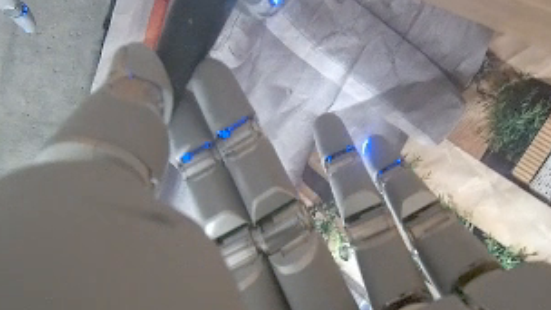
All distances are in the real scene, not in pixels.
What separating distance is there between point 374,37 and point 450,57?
0.413 feet

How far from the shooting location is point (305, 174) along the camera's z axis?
743mm

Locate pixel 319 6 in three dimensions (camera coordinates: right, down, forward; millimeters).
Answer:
(80, -219, 709)

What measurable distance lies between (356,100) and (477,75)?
0.651 ft

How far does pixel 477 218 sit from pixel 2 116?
95.4 cm

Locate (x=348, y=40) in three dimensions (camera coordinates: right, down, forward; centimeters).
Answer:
(12.5, -16.6, 68.4)

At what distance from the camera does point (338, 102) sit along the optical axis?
70.9 cm

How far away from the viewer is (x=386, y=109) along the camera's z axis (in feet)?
2.12

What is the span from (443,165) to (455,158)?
0.02 meters

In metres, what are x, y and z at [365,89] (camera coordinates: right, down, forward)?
(0.153, -0.096, 0.681)

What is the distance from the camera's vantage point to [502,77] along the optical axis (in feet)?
1.76

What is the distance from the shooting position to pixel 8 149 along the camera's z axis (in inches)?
39.02

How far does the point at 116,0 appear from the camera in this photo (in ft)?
3.23

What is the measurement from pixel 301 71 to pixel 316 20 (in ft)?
0.26

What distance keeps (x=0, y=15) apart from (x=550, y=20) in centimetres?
92.6

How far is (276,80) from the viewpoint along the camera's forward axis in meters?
0.76

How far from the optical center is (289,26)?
74.0 cm

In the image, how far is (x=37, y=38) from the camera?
949 mm
